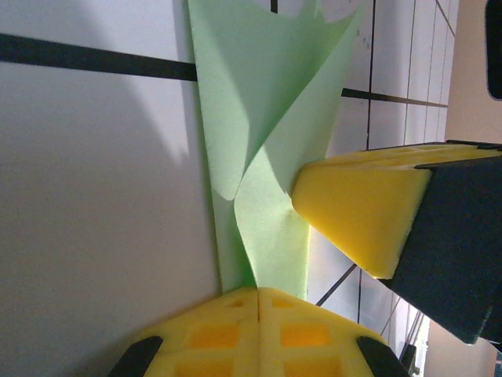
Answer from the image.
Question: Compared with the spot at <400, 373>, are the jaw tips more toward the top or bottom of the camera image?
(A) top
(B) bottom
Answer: A

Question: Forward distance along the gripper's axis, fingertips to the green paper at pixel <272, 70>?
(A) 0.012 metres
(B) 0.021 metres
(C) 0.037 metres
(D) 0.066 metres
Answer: C

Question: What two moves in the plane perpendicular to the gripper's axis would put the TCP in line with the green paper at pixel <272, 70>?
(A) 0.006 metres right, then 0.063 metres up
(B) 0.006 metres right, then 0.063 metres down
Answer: A

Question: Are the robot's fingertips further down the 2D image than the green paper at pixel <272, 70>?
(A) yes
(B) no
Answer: A

